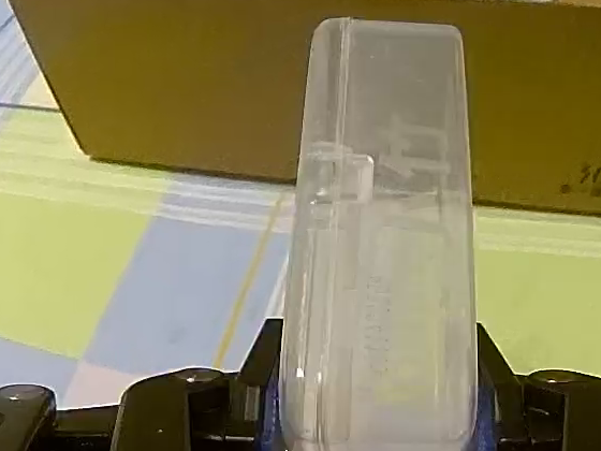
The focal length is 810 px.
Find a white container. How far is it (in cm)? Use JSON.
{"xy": [377, 358], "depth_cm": 10.7}
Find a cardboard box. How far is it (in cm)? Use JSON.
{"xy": [162, 29], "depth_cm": 38.2}
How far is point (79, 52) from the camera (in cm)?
41.0
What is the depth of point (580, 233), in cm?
40.1
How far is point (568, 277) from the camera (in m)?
0.382
